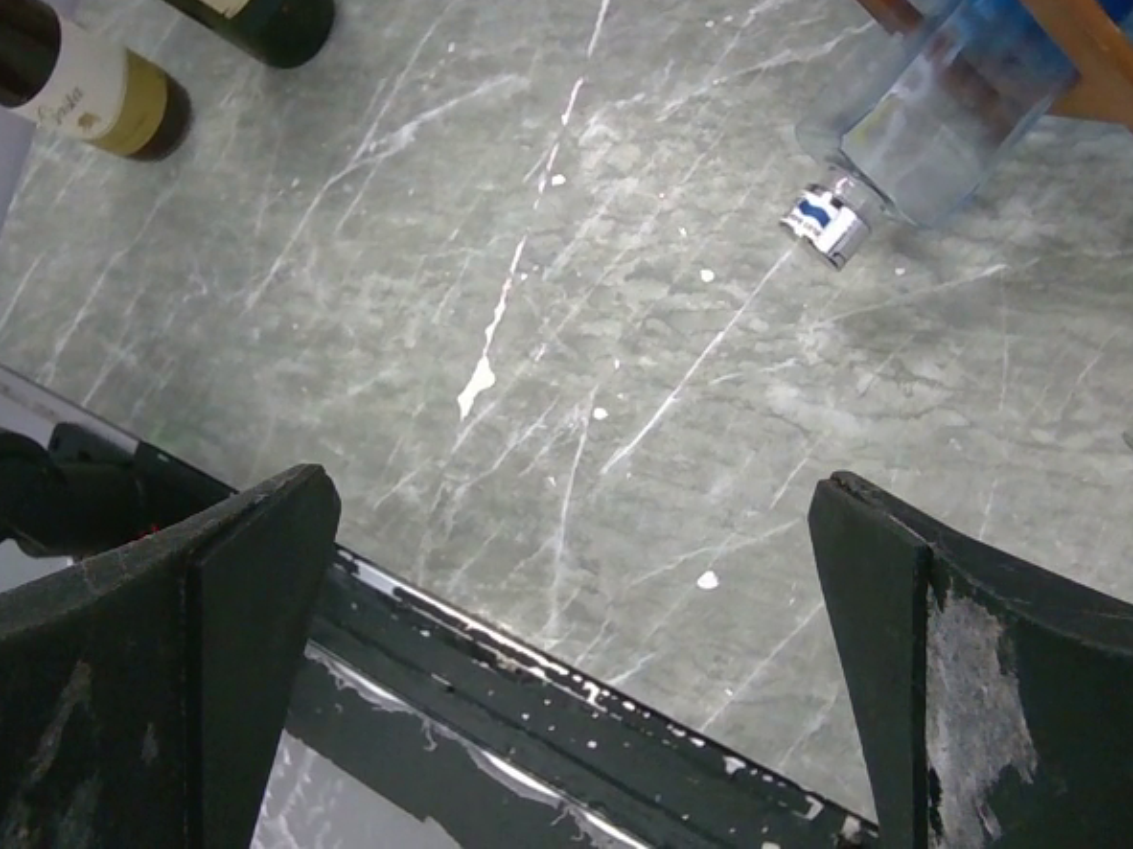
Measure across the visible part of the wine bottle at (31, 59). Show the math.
Actual size ≈ 6.8 cm
Opposite edges: (7, 107), (55, 13)
Size in pixels = √((55 - 7)² + (107 - 13)²) = 106 px
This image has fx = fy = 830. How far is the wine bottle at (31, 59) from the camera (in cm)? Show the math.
Depth = focal length · actual size / size in pixels = 830 · 6.8 / 106 = 53.2 cm
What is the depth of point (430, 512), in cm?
49.4
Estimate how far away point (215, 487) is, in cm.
56.3
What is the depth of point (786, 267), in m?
0.429
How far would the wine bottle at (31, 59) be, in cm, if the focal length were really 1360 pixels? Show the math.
Depth = focal length · actual size / size in pixels = 1360 · 6.8 / 106 = 87.2 cm
